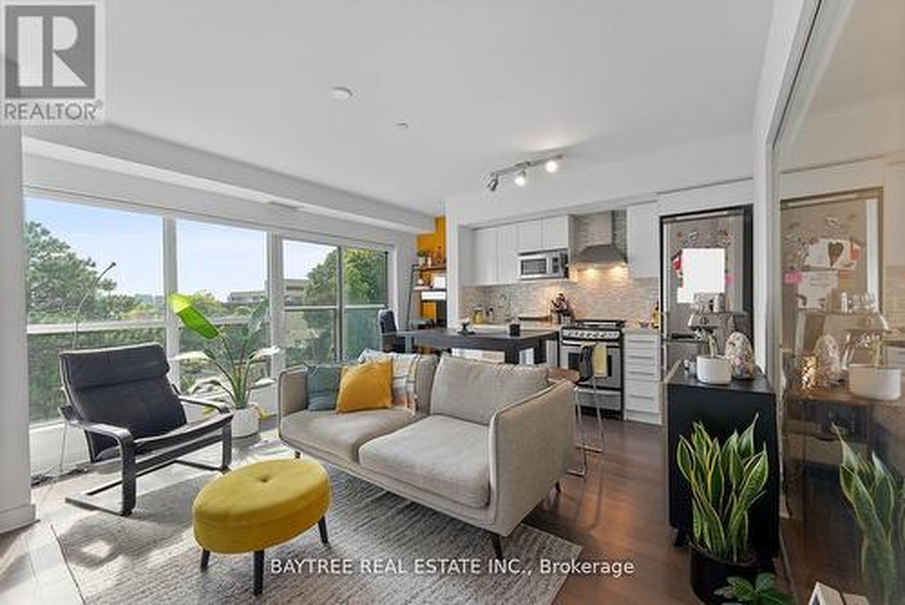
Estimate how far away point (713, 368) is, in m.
1.873
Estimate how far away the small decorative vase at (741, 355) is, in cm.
194.6
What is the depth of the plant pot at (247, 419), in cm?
364.8
